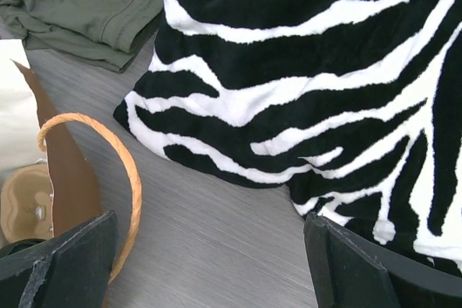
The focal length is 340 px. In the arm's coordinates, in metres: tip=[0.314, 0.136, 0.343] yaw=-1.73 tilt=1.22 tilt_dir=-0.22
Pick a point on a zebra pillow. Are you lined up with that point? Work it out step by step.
Zebra pillow: pixel (340, 85)
Spot straight below the gripper: (179, 277)
Gap right in the image ≈ 0.155 m
Gap up in the image ≈ 0.187 m
Image right, in the arm's axes = (cos(yaw), sin(yaw)) = (cos(-1.73), sin(-1.73)) = (-0.159, -0.987)
Image up, in the arm's axes = (-sin(yaw), cos(yaw)) = (0.987, -0.159)
Move = gap right · image right + gap up · image up = 0.155 · (-0.159, -0.987) + 0.187 · (0.987, -0.159) = (0.160, -0.183) m
New position = tip + move = (0.314, 0.136) + (0.160, -0.183) = (0.474, -0.047) m
Length of the move = √(0.160² + (-0.183)²) = 0.243 m
Lined up (within 0.02 m)? 0.243 ≥ 0.02, so no
